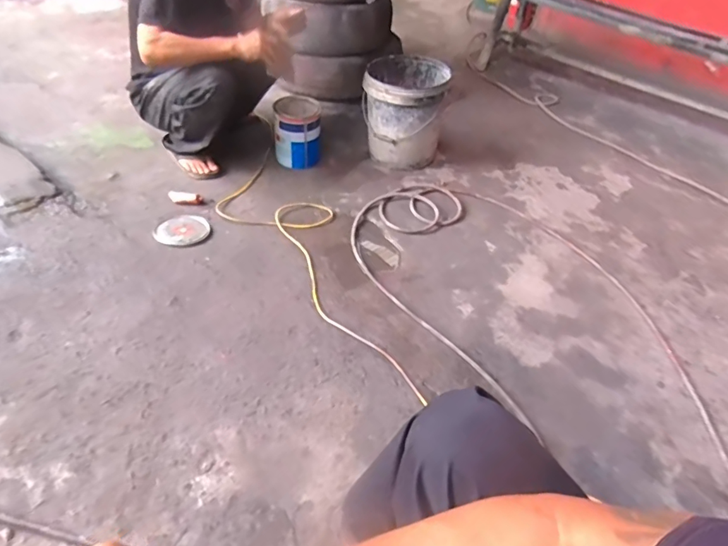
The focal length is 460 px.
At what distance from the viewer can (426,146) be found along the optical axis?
165.0 centimetres

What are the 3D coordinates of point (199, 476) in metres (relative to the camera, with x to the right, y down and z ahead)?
(-0.306, 0.377, 0.863)

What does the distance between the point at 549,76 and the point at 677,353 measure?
5.221 ft

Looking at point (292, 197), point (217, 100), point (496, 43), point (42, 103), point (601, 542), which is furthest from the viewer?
point (496, 43)

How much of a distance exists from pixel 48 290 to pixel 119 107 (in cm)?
108.9

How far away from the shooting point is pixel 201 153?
1.58m

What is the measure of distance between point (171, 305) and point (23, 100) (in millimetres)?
1398

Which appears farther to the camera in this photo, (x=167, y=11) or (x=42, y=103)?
(x=42, y=103)

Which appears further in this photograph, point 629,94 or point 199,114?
point 629,94

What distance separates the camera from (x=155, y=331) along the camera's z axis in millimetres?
1090

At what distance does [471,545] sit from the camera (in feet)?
1.00

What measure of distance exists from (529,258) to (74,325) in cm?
122.4

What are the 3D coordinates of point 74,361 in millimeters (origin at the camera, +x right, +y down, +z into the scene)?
(-627, 191, 1006)

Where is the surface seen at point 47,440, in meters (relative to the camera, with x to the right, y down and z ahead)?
(-0.594, 0.314, 0.870)

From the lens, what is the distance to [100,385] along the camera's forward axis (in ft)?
3.17

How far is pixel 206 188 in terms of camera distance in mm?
1538

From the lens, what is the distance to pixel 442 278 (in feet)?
4.29

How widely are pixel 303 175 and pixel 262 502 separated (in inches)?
43.64

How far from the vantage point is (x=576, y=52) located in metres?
2.45

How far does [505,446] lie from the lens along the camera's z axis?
16.50 inches

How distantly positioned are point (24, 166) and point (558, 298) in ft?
5.49

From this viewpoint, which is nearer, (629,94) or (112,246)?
(112,246)

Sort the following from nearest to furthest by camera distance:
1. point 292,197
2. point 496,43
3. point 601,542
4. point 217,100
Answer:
point 601,542 < point 217,100 < point 292,197 < point 496,43
